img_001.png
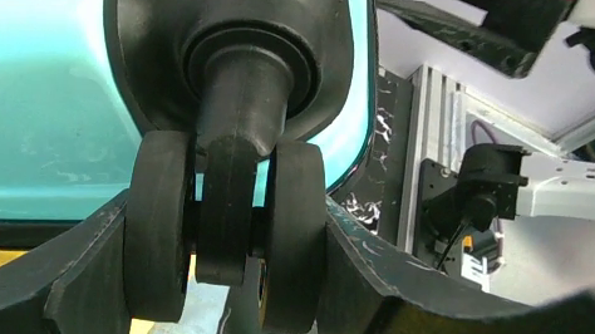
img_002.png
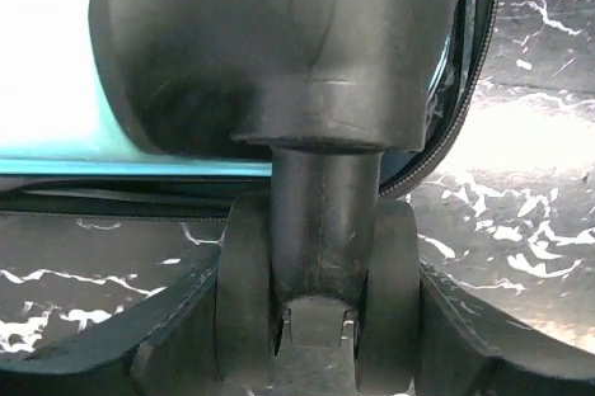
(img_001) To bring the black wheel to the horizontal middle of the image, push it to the right.
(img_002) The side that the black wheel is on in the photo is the right.
